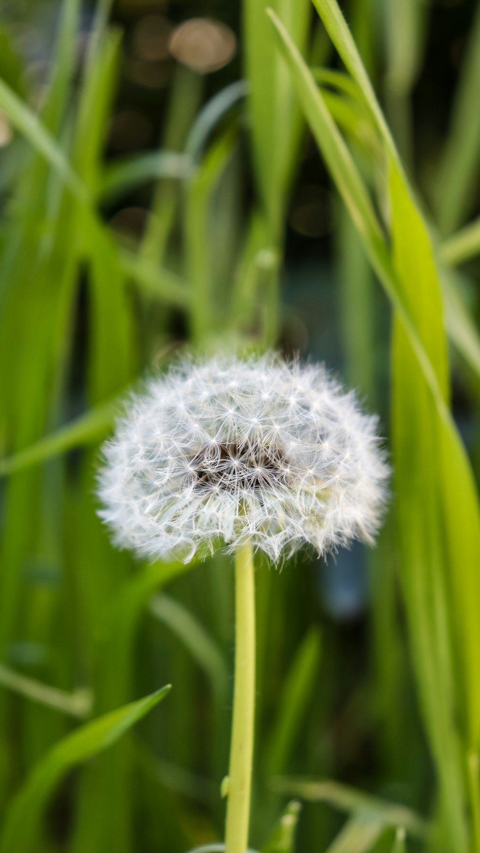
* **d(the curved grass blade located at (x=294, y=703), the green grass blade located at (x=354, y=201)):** 9.1 cm.
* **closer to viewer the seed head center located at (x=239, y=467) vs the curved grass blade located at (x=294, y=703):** The seed head center.
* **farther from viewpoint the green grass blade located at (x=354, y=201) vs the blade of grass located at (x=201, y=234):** The blade of grass.
